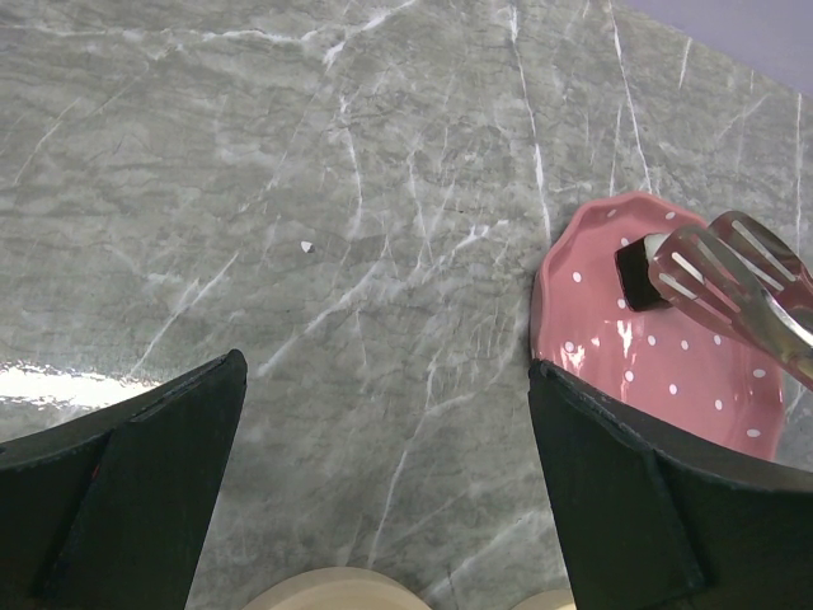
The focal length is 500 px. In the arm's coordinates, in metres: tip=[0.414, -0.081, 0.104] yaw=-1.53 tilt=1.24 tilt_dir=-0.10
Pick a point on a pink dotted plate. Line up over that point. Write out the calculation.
Pink dotted plate: pixel (656, 361)
Spot straight below the gripper: (313, 404)
Gap right in the picture ≈ 0.206 m
Gap up in the picture ≈ 0.039 m
Picture right, in the arm's axes = (cos(yaw), sin(yaw)) = (cos(-1.53), sin(-1.53)) = (0.041, -0.999)
Picture up, in the arm's axes = (-sin(yaw), cos(yaw)) = (0.999, 0.041)
Move = gap right · picture right + gap up · picture up = 0.206 · (0.041, -0.999) + 0.039 · (0.999, 0.041) = (0.047, -0.204) m
New position = tip + move = (0.414, -0.081) + (0.047, -0.204) = (0.461, -0.285) m
Length of the move = √(0.047² + (-0.204)²) = 0.209 m
Lined up before moving (within 0.02 m)? 0.209 ≥ 0.02, so no
